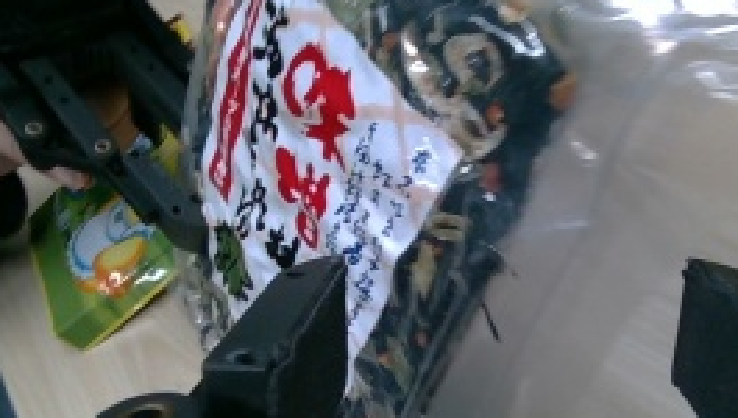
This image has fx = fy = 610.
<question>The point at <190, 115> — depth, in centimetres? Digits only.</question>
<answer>22.3</answer>
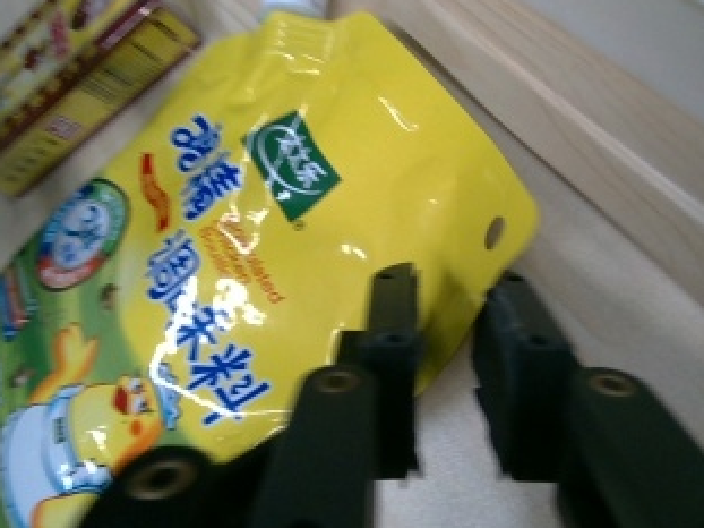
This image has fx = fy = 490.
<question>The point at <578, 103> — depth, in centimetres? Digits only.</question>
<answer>11.9</answer>
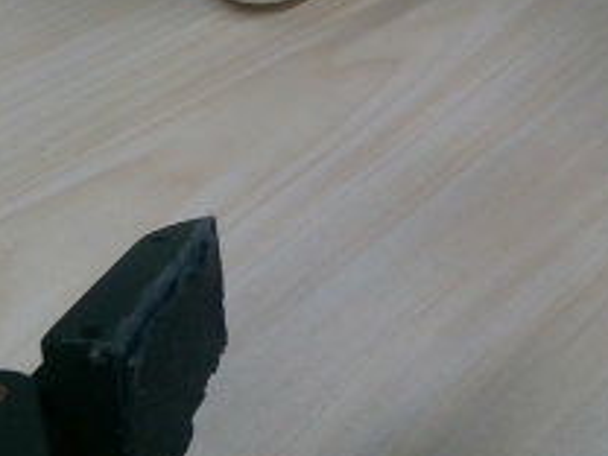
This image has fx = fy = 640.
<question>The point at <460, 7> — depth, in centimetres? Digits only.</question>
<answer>23.3</answer>
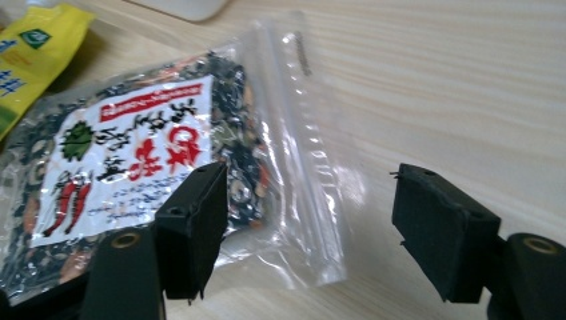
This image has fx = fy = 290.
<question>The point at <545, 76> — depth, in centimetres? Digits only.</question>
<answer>15.6</answer>
